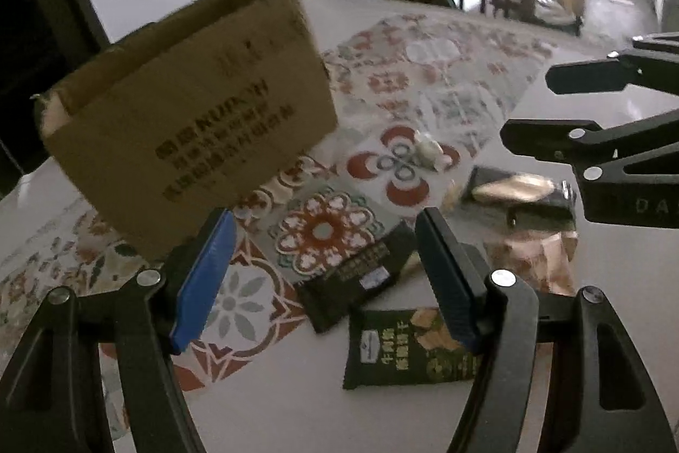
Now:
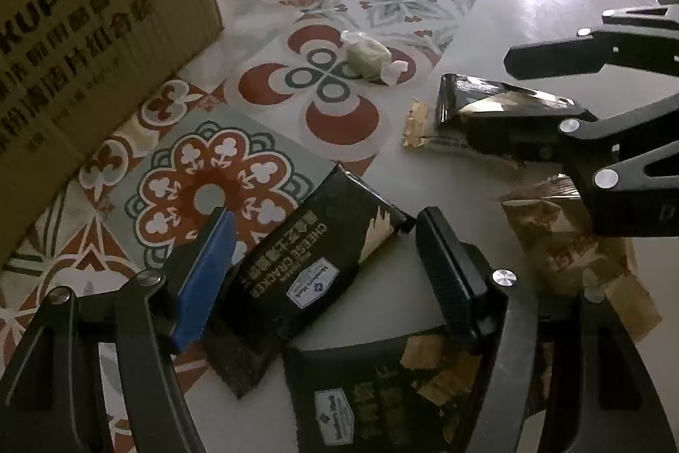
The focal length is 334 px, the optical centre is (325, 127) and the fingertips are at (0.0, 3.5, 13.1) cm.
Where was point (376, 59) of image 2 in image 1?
[432, 155]
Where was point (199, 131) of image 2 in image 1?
[320, 191]
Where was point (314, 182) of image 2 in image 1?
[385, 227]
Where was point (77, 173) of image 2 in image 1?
[232, 207]
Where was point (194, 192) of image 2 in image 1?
[314, 226]
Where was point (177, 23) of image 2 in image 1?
[308, 121]
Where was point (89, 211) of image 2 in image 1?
[241, 231]
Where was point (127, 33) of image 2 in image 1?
[276, 126]
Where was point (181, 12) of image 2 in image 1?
[311, 114]
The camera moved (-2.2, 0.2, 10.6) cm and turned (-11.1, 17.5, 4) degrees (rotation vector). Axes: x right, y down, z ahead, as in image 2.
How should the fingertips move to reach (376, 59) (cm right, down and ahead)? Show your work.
In image 1: (432, 155)
Lens distortion: too large to triangulate
Depth ≈ 17.0 cm
Right of the camera = (x - centre x) × depth / focal length = (376 - 325) × 17.0 / 334 = 2.6 cm
Down from the camera = (y - centre y) × depth / focal length = (59 - 127) × 17.0 / 334 = -3.5 cm
Offset = (right, down, depth) - fingertips = (2.6, -3.5, 17.0) - (0.0, 3.5, 13.1) = (2.6, -7.0, 3.9) cm
Between the fingers? no
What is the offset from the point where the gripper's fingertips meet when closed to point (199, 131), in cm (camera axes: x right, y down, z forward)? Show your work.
In image 1: (320, 191)
Lens distortion: too large to triangulate
Depth ≈ 16.4 cm
Right of the camera ≈ -6.5 cm
Down from the camera ≈ 0.2 cm
Offset = (right, down, depth) - fingertips = (-6.5, 0.2, 16.4) - (0.0, 3.5, 13.1) = (-6.5, -3.3, 3.3) cm
Between the fingers? no
